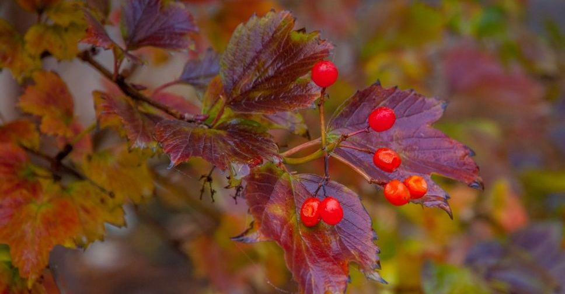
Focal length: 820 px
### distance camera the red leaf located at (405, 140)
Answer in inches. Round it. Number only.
12

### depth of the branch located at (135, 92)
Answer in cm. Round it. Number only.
31

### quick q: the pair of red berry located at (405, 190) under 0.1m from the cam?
No

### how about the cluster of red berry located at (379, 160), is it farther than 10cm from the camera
Yes

